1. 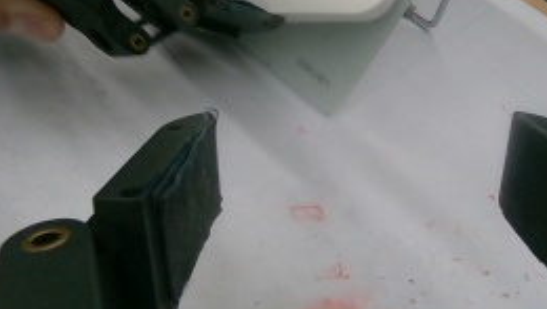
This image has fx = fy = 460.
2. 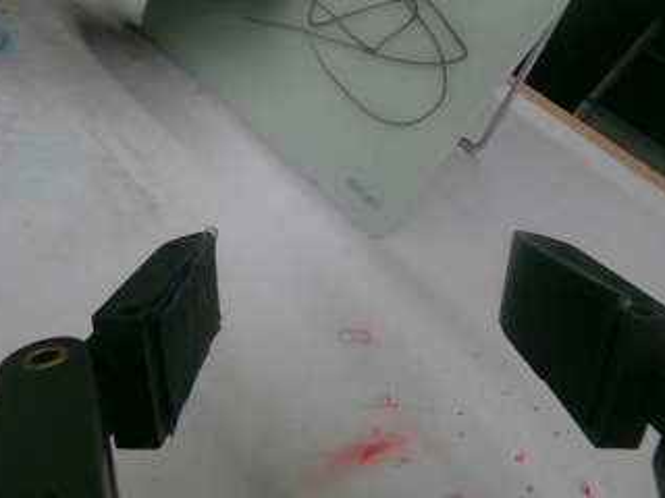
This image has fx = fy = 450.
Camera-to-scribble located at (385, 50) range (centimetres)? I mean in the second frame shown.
20.9 centimeters

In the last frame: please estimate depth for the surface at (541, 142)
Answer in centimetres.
35.8 centimeters

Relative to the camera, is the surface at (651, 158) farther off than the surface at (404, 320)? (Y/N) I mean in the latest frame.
Y

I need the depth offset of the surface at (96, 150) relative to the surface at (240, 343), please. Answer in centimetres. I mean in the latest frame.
3.7 centimeters

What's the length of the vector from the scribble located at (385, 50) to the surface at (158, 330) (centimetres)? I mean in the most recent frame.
18.3 centimeters

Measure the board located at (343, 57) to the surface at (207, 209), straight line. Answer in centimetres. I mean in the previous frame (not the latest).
14.2 centimeters

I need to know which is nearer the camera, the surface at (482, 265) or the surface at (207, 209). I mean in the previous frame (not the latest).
the surface at (207, 209)

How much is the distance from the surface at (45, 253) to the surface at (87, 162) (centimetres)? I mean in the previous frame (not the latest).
12.0 centimeters

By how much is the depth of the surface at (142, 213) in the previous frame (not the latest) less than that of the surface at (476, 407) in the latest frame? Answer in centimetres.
11.0 centimeters

